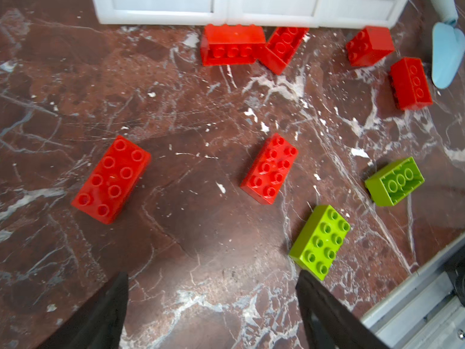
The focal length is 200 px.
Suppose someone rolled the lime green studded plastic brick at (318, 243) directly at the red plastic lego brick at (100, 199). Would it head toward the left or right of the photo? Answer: Left
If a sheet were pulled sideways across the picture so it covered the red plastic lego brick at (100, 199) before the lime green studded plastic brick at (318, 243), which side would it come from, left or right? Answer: Left
